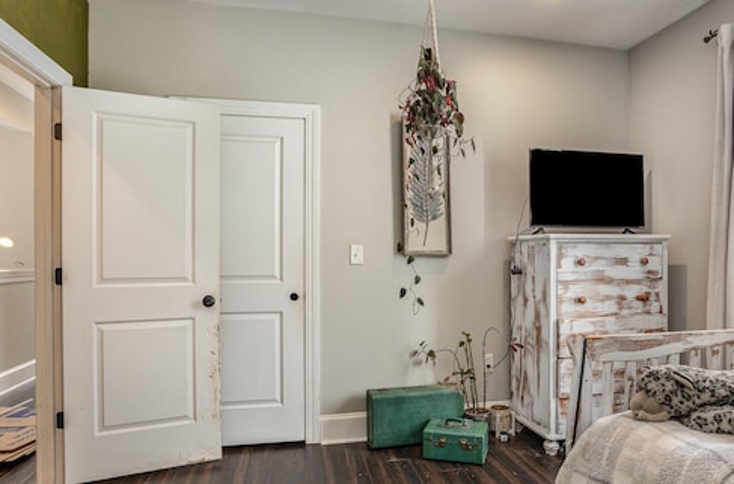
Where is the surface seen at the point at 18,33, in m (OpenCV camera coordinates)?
(-1.43, -0.86, 2.08)

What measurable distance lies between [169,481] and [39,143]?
180 cm

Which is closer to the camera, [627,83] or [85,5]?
[85,5]

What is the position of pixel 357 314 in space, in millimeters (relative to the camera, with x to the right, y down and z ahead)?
(-53, 457, 2963)

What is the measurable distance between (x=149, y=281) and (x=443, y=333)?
1.76m

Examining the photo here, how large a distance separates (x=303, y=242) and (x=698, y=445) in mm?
2195

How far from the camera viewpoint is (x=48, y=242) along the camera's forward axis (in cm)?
242

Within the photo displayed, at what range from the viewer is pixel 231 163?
2.84 metres

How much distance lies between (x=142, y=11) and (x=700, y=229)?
352 centimetres

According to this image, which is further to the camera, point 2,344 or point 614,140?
point 2,344

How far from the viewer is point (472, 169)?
3.12 m

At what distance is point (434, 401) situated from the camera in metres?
2.76

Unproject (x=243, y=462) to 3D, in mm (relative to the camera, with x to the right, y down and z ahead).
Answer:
(-678, 1216, 2608)

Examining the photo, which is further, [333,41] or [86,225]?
[333,41]

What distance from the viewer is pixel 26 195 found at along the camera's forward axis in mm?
4470

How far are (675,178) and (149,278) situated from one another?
3.20 meters

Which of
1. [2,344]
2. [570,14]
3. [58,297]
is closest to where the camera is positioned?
[58,297]

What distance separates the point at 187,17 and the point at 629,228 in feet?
9.85

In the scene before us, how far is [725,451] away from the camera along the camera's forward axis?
3.65 ft

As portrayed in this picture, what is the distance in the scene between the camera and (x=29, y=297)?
448cm

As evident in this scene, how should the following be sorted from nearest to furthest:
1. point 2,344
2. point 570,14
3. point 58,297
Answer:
point 58,297 → point 570,14 → point 2,344

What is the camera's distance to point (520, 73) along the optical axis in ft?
10.5

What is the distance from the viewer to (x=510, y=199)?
10.4 feet
